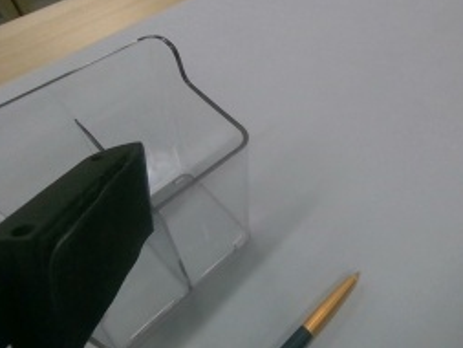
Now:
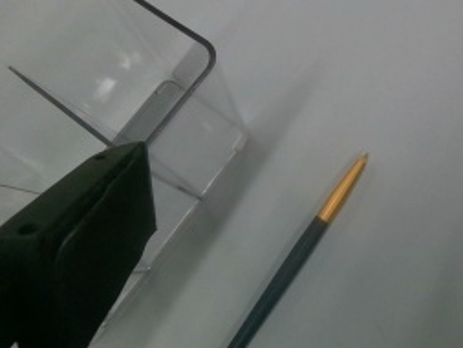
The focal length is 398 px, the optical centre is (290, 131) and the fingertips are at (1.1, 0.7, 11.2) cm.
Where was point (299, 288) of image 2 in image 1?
out of view
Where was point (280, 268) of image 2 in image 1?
out of view
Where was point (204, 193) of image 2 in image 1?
[195, 282]
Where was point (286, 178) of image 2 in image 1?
[278, 281]
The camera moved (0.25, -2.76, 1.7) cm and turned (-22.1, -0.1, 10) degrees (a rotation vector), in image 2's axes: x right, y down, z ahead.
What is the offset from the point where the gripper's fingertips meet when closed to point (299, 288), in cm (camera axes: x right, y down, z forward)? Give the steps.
In image 1: out of view, so can't triangulate
Estimated depth: about 18.4 cm
Right of the camera = (x - centre x) * depth / focal length = (299 - 290) * 18.4 / 398 = 0.4 cm
Down from the camera = (y - centre y) * depth / focal length = (288 - 131) * 18.4 / 398 = 7.3 cm
Offset = (right, down, depth) - fingertips = (0.4, 7.3, 18.4) - (1.1, 0.7, 11.2) = (-0.7, 6.6, 7.2) cm
Is that point where the fingertips would close? no
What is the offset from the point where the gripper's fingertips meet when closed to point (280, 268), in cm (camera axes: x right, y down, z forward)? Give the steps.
In image 1: out of view, so can't triangulate
Estimated depth: about 18.4 cm
Right of the camera = (x - centre x) * depth / focal length = (280 - 290) * 18.4 / 398 = -0.5 cm
Down from the camera = (y - centre y) * depth / focal length = (268 - 131) * 18.4 / 398 = 6.3 cm
Offset = (right, down, depth) - fingertips = (-0.5, 6.3, 18.4) - (1.1, 0.7, 11.2) = (-1.6, 5.6, 7.2) cm
Is that point where the fingertips would close? no
